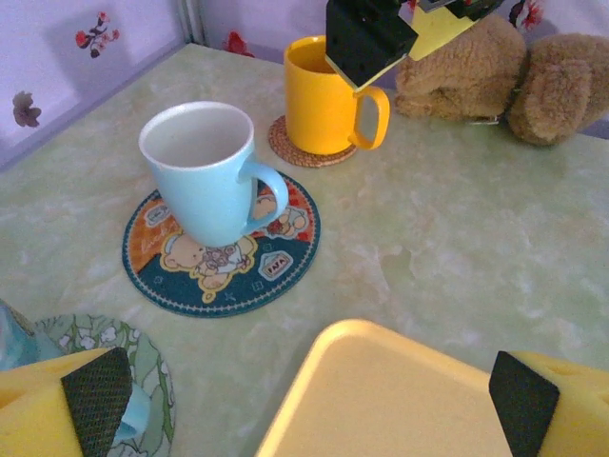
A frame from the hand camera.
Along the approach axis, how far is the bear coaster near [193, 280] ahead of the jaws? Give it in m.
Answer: approx. 0.183 m
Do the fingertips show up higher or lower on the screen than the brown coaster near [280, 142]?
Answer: lower
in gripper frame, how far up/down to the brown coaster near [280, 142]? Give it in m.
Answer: down by 0.051 m
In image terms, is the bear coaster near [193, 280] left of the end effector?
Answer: yes
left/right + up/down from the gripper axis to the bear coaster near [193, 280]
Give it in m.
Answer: left by 0.098 m, then down by 0.119 m
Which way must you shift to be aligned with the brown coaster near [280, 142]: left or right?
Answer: left
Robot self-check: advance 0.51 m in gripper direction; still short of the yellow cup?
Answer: no
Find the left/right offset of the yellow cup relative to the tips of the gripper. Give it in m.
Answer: right by 0.010 m
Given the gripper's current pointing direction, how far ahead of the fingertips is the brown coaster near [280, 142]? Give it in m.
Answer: approx. 0.355 m
